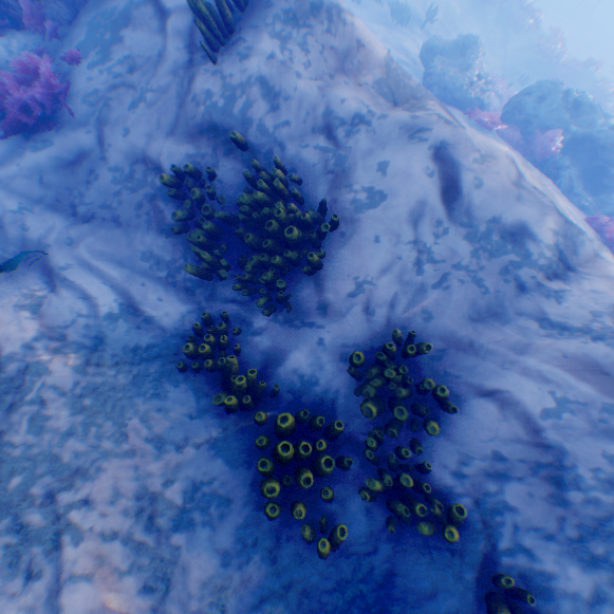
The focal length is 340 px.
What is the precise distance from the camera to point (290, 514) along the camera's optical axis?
3.86 m

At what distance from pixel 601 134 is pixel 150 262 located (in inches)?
559

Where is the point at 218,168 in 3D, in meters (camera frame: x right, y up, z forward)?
(-1.41, 2.20, 5.42)

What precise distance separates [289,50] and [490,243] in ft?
13.6

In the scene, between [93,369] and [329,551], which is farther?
[93,369]

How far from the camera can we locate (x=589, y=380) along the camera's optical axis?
381 centimetres

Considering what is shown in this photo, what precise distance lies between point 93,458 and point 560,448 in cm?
510

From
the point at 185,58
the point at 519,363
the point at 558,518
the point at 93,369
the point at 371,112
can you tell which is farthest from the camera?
the point at 185,58

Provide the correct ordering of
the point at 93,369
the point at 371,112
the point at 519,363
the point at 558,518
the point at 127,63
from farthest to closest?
the point at 127,63
the point at 371,112
the point at 93,369
the point at 519,363
the point at 558,518

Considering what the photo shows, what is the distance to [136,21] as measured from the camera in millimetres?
5967

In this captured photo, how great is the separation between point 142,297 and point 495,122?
11934mm

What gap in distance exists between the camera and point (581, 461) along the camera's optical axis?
347 cm

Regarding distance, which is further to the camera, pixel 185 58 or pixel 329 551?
pixel 185 58

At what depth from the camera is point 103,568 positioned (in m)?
3.20

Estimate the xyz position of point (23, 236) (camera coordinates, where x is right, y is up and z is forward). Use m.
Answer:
(-4.46, 1.11, 5.39)

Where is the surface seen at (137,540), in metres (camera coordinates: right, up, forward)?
(-1.70, -2.35, 3.40)

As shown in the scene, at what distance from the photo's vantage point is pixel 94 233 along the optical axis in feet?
18.4

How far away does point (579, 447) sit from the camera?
352 centimetres

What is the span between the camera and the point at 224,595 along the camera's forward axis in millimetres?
3322

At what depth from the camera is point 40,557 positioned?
3.14m

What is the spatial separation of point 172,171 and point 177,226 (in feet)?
2.68

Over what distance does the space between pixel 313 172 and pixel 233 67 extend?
79.1 inches
